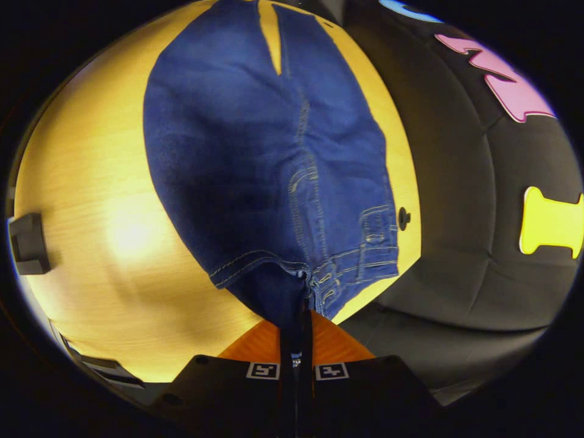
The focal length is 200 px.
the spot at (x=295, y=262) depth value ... 0.186 metres
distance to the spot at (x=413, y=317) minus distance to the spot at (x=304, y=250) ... 0.275 metres
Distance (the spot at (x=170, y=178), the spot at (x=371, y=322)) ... 0.646 metres
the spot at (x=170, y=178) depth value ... 0.132 metres
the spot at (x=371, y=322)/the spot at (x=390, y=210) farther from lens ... The spot at (x=371, y=322)
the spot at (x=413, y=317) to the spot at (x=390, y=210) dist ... 0.481 metres
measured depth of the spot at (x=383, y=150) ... 0.316 metres
